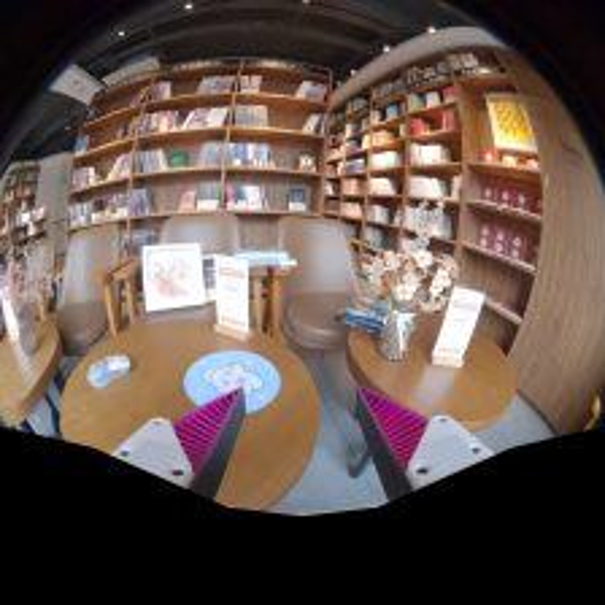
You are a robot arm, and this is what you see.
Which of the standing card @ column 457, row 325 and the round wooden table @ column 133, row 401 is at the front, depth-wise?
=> round wooden table
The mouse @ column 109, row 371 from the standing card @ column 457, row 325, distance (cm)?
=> 82.5
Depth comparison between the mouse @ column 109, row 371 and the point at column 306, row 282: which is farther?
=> point at column 306, row 282
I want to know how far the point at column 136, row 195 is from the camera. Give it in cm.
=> 149.2
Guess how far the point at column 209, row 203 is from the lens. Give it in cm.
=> 175.0
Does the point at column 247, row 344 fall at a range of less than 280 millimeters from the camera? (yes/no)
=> No
